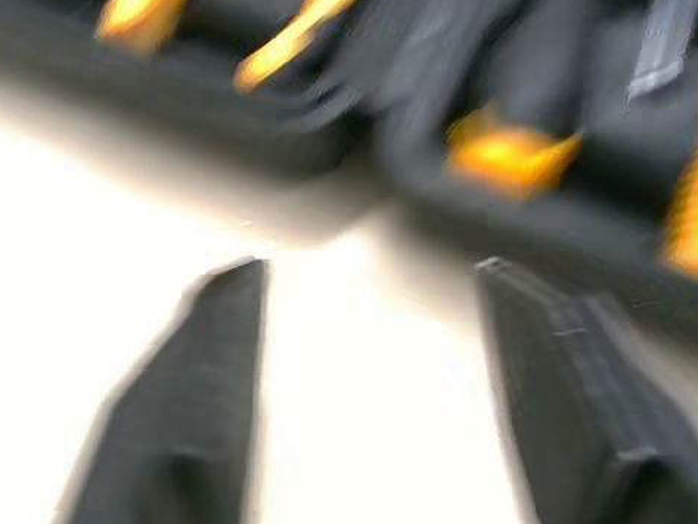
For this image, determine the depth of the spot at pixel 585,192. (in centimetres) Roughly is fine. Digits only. 14
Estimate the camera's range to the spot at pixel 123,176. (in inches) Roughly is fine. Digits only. 6
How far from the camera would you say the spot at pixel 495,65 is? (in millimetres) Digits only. 150
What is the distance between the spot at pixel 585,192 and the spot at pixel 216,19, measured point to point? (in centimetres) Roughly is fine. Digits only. 11
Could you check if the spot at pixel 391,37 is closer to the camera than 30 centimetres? Yep
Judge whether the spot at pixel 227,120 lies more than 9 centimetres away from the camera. Yep
